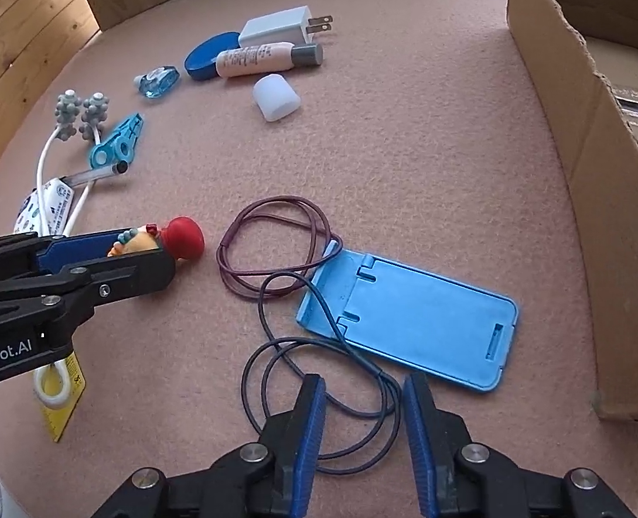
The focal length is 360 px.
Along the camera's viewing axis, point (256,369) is 5.4 inches out.
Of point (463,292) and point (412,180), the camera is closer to point (463,292).
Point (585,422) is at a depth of 3.6 inches.
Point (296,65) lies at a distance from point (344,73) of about 1.3 inches.
